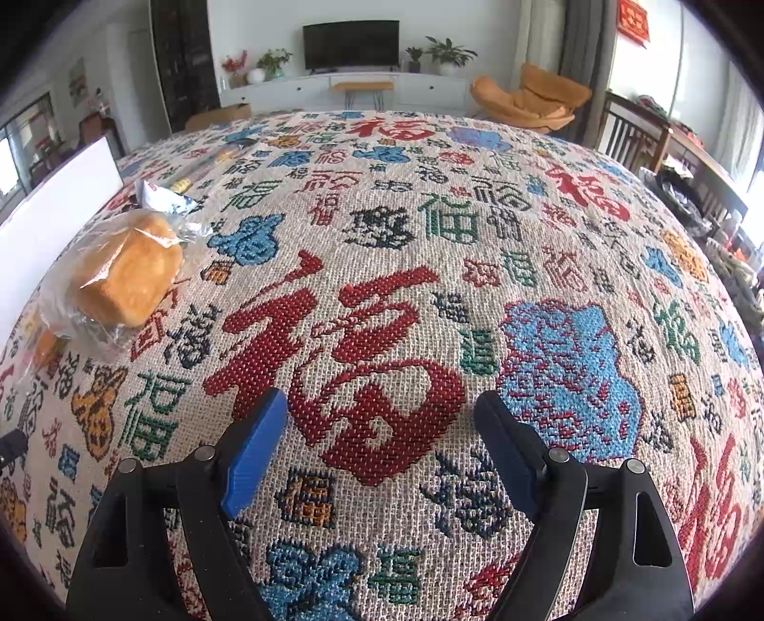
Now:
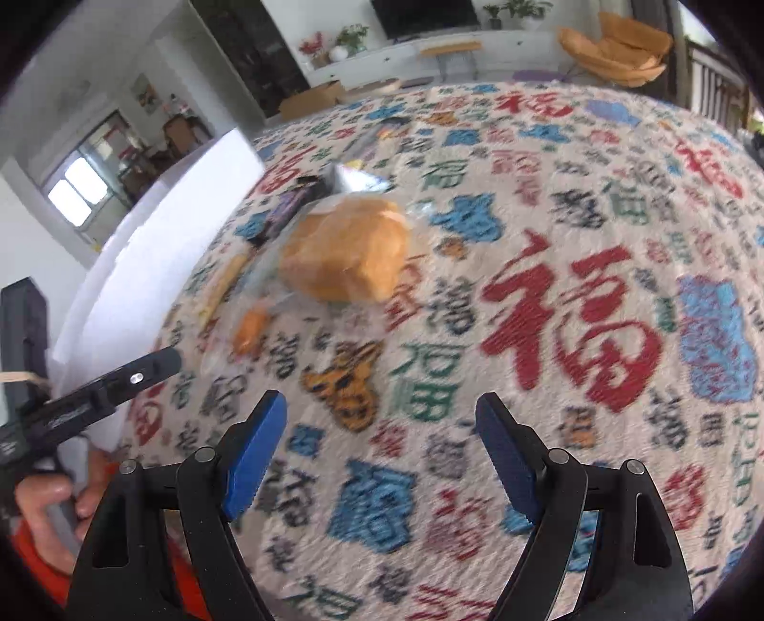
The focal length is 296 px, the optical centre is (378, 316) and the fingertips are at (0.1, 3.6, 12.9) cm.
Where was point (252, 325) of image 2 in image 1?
[47, 342]
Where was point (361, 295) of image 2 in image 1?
[109, 317]
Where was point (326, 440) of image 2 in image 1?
[80, 464]
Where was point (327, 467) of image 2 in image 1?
[80, 492]
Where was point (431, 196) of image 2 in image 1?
[226, 216]
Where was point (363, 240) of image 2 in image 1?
[113, 257]
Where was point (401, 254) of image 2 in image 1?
[168, 276]
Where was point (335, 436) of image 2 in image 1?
[85, 461]
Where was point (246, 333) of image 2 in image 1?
[42, 349]
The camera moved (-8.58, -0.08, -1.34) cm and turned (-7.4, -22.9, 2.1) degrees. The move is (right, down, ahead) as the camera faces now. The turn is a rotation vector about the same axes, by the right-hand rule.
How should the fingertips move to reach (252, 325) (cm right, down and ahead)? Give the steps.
Same point in image 1: (47, 342)
Lens distortion: too large to triangulate
Estimated depth ≈ 20.7 cm
Right of the camera ≈ -9.4 cm
Down from the camera ≈ 0.7 cm
Offset = (right, down, depth) - fingertips = (-9.4, 0.7, 20.7) - (0.1, 3.6, 12.9) = (-9.5, -2.9, 7.8) cm
Would closing now pinch that exact spot? no
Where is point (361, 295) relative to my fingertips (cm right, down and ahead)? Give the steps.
Same point in image 1: (109, 317)
Lens distortion: too large to triangulate
Estimated depth ≈ 18.2 cm
Right of the camera = (x - centre x) · depth / focal length = (361 - 378) · 18.2 / 296 = -1.0 cm
Down from the camera = (y - centre y) · depth / focal length = (295 - 316) · 18.2 / 296 = -1.3 cm
Offset = (right, down, depth) - fingertips = (-1.0, -1.3, 18.2) - (0.1, 3.6, 12.9) = (-1.1, -4.9, 5.3) cm
Would closing now pinch that exact spot? no
